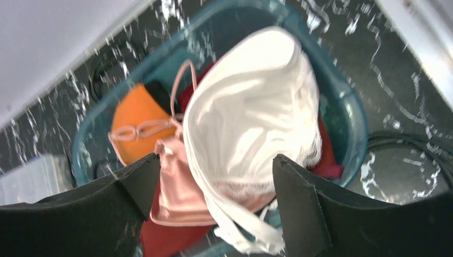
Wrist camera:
the white bra at [250, 117] forward separation from the fingertips along the gripper's axis: 78 mm
the white bra at [250, 117] left/right of gripper: right
